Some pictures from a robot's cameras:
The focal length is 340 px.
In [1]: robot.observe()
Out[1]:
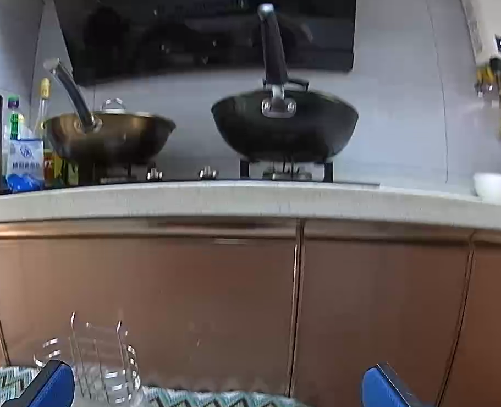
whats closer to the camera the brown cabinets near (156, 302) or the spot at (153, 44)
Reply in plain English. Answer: Measured from the camera, the closer of the brown cabinets near (156, 302) and the spot at (153, 44) is the brown cabinets near (156, 302).
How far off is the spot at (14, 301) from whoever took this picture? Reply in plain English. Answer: From where the picture was taken, the spot at (14, 301) is about 20.0 inches away.
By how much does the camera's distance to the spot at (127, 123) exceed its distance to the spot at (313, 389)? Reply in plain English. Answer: The spot at (127, 123) is farther from the camera than the spot at (313, 389) by 7.7 inches.
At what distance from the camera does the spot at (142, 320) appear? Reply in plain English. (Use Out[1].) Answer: Relative to the camera, the spot at (142, 320) sits at a depth of 19.7 inches.
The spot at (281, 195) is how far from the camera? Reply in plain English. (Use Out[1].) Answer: Measured from the camera, the spot at (281, 195) is 18.5 inches away.
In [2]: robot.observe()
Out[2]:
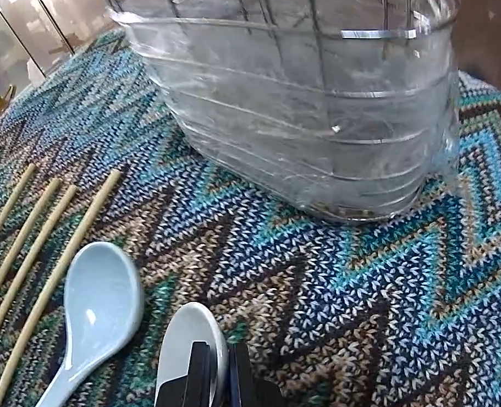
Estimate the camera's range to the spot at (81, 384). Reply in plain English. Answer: The distance from the camera to the spot at (81, 384) is 5.1 inches.
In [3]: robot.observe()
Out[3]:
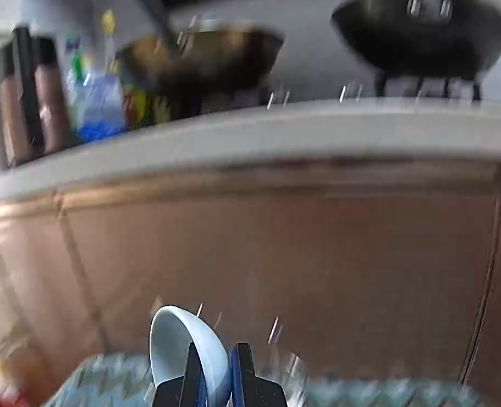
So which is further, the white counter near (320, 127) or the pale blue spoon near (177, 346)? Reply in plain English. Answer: Comparing how far the white counter near (320, 127) and the pale blue spoon near (177, 346) are from the camera, the farther is the white counter.
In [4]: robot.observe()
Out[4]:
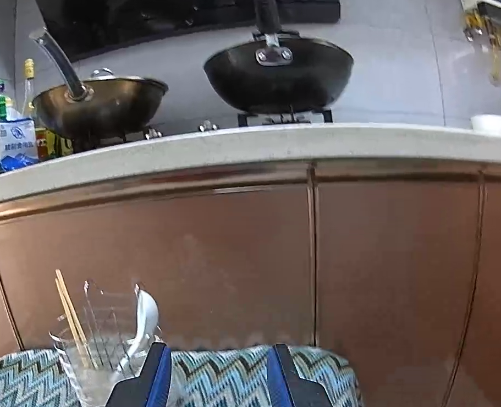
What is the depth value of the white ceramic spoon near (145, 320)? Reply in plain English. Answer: From the lens, the white ceramic spoon near (145, 320) is about 13.5 inches away.
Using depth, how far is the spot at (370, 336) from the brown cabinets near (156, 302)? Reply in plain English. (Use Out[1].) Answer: Taking depth into account, the spot at (370, 336) and the brown cabinets near (156, 302) are 13.6 inches apart.
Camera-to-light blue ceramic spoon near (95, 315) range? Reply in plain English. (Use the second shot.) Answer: The light blue ceramic spoon near (95, 315) appears at a camera distance of 5.4 inches.
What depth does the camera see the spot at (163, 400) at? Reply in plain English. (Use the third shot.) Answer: Measured from the camera, the spot at (163, 400) is 3.1 inches away.
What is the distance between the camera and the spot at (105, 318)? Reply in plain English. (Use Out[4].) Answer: Seen from the camera, the spot at (105, 318) lies at a depth of 20.2 inches.
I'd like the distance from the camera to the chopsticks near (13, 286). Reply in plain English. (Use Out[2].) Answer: The estimated depth of the chopsticks near (13, 286) from the camera is 6.6 inches.
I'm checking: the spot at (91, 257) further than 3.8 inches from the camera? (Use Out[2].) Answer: Yes
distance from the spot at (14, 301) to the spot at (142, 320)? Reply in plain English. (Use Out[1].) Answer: The vector from the spot at (14, 301) to the spot at (142, 320) has a length of 10.8 inches.
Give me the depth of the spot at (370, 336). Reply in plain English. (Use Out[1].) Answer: Along the camera's viewing axis, the spot at (370, 336) is 19.2 inches out.
